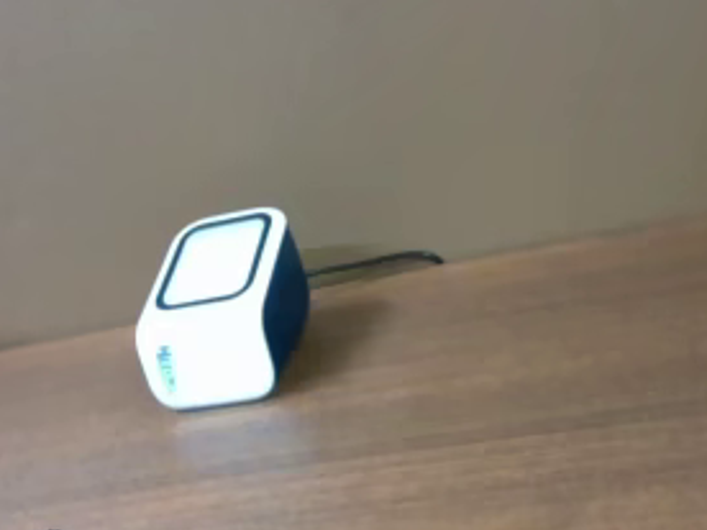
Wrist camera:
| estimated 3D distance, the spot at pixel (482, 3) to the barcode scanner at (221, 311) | 26 cm |
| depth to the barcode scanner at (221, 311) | 53 cm |
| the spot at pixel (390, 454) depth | 44 cm |
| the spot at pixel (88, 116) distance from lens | 66 cm |
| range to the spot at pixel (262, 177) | 65 cm |
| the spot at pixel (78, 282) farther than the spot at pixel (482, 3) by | 18 cm |
